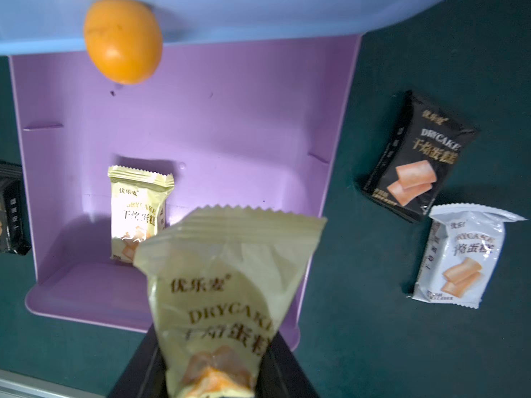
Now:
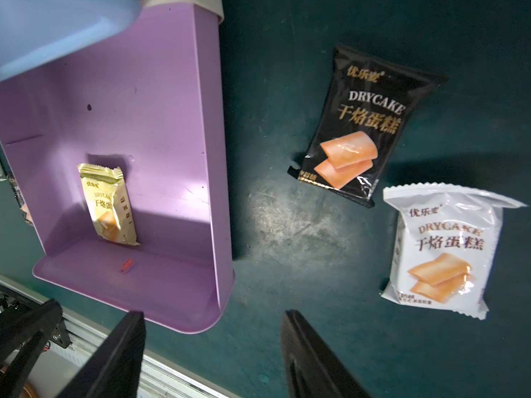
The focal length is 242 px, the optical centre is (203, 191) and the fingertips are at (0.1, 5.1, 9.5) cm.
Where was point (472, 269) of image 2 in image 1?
[482, 269]
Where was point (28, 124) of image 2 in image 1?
[49, 110]
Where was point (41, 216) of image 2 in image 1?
[43, 227]
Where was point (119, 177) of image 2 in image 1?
[169, 185]
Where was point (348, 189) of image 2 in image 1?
[409, 206]
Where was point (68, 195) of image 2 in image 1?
[72, 205]
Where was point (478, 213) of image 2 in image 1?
[492, 226]
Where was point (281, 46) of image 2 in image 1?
[362, 86]
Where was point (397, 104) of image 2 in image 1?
[453, 143]
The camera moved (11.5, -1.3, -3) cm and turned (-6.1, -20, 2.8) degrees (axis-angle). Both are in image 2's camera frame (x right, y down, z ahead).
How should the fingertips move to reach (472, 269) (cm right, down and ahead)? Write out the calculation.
In image 1: (482, 269)
Lens distortion: small
Corrected for the turn = (482, 269) rotated by (6.1, 20, -2.8) degrees = (817, 265)
Shift in x = 817 - 472 = 345 px
Pixels from centre = 817 - 203 = 614 px
Depth = (focal length · move right - pixels from centre · move ahead) / shift = (242 · 11.5 - 614 · (-3)) / 345 = (2783 - (-1842)) / 345 = 4625 / 345 = 13.4 cm
Right of the camera ≈ 15.0 cm
Down from the camera ≈ 4.1 cm
From the fingertips = (right, down, depth) - fingertips = (15.0, 4.1, 13.4) - (0.1, 5.1, 9.5) = (14.9, -1.0, 3.9) cm
Between the fingers? no
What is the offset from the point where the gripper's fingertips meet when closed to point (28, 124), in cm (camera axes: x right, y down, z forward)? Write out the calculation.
In image 1: (49, 110)
Lens distortion: small
Corrected for the turn = (49, 110) rotated by (6.1, 20, -2.8) degrees = (142, 99)
Shift in x = 142 - 28 = 114 px
Pixels from centre = 142 - 203 = -61 px
Depth = (focal length · move right - pixels from centre · move ahead) / shift = (242 · 11.5 - (-61) · (-3)) / 114 = (2783 - 183) / 114 = 2600 / 114 = 22.8 cm
Right of the camera ≈ -16.5 cm
Down from the camera ≈ -5.9 cm
From the fingertips = (right, down, depth) - fingertips = (-16.5, -5.9, 22.8) - (0.1, 5.1, 9.5) = (-16.6, -11.0, 13.3) cm
Between the fingers? no
